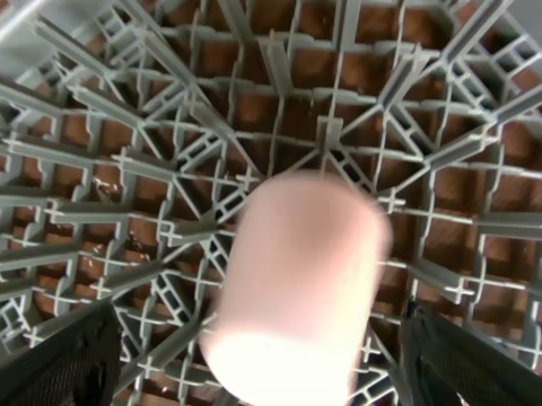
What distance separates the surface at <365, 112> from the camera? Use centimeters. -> 27.5 cm
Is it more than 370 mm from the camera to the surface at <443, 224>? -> no
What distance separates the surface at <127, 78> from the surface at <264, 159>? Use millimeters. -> 136 mm
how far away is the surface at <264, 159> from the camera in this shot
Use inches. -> 11.2 in
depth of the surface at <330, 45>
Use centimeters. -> 27.4 cm
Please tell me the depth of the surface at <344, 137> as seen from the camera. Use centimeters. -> 27.6 cm
